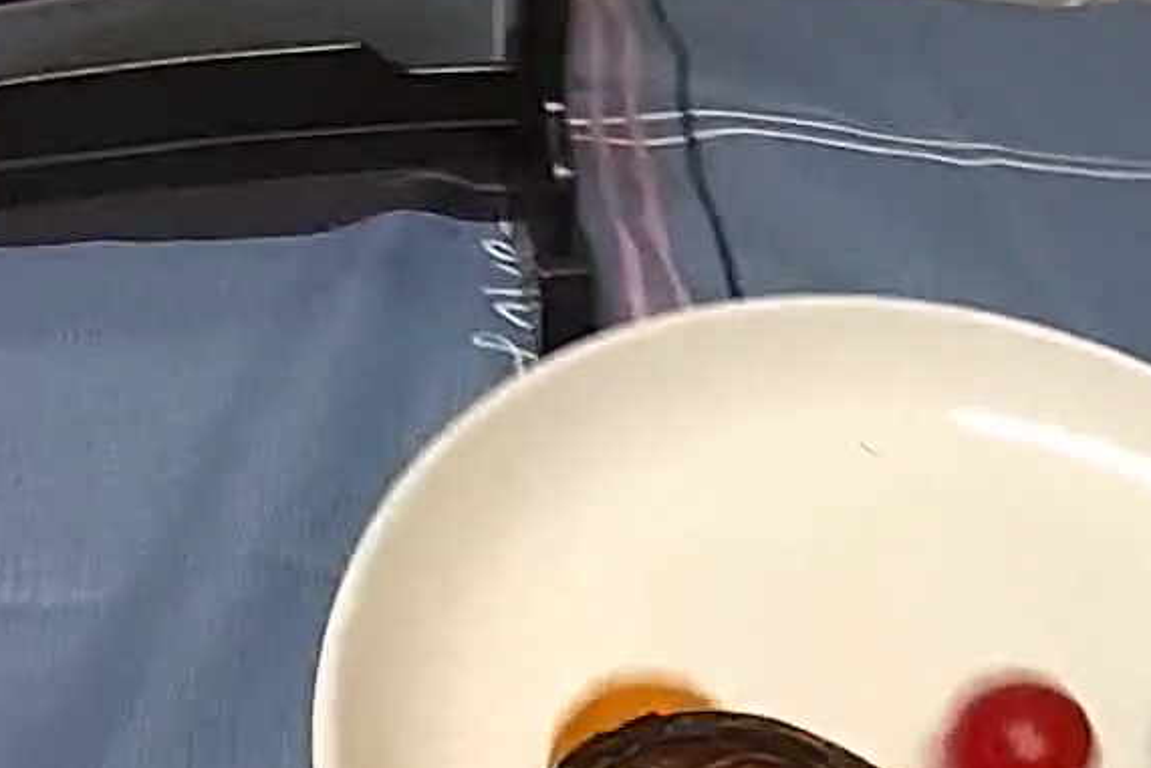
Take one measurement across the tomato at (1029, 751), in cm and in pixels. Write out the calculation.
Actual size ≈ 2.8 cm
Edge pixels: (945, 742), (1091, 758)
Apparent size = √((1091 - 945)² + (758 - 742)²) = 147 px
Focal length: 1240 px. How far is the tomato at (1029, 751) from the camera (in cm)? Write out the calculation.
Distance from the camera = focal length · actual size / apparent size = 1240 · 2.8 / 147 = 23.6 cm
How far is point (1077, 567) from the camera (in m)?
0.295
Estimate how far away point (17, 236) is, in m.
0.348
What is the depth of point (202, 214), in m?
0.372
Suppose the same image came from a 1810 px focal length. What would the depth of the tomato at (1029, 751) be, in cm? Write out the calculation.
Distance from the camera = focal length · actual size / apparent size = 1810 · 2.8 / 147 = 34.5 cm
